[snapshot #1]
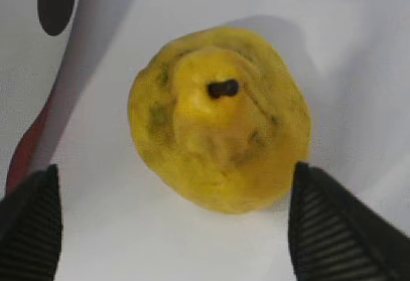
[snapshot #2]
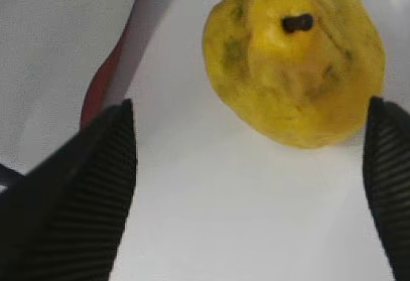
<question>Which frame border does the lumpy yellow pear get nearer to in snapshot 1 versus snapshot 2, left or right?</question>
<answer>Left</answer>
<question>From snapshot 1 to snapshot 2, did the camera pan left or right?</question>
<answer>Left</answer>
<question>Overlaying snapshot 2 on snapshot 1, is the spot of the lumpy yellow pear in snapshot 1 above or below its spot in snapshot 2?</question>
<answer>Below</answer>
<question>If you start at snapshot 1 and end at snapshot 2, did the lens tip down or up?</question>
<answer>Down</answer>
